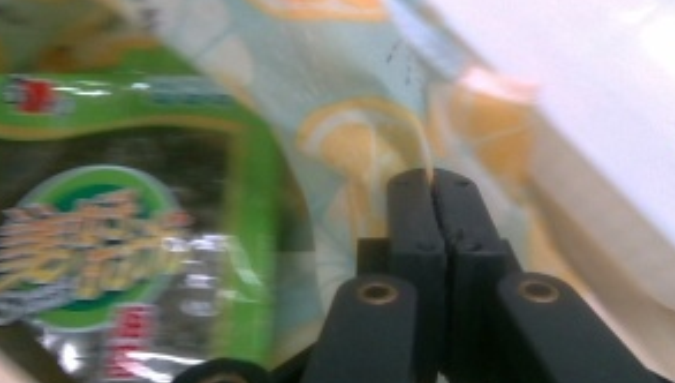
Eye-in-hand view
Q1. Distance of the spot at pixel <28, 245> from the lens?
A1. About 6.0 inches from the camera.

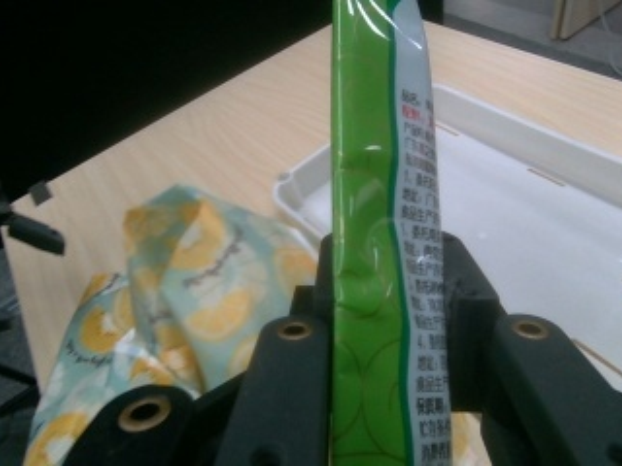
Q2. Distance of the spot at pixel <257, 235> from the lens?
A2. About 9.5 inches from the camera.

